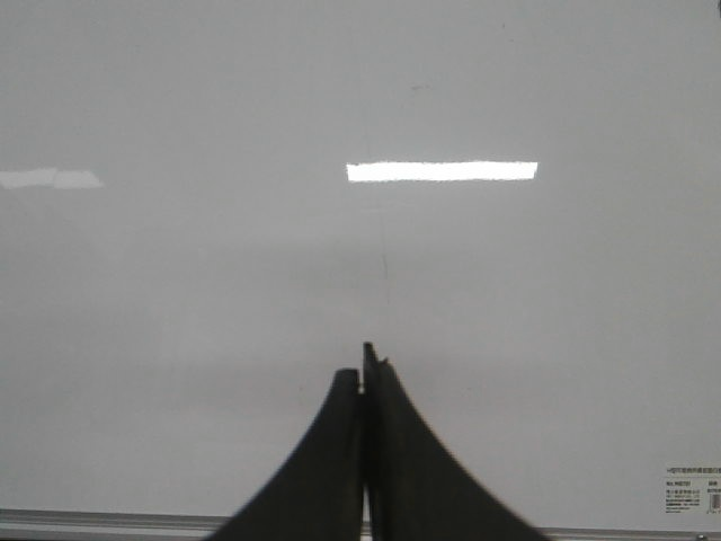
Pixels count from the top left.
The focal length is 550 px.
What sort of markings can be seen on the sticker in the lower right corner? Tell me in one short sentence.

It has small lines of dark text and a barcode.

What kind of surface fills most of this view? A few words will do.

A glossy whiteboard

So how far away from us is the whiteboard at pixel x=170, y=317 in this picture?

12.7 inches

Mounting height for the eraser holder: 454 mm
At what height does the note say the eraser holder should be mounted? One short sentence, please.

The eraser holder should be mounted at 454 mm.

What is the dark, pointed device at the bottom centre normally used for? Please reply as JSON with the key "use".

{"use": "gripping and holding objects"}

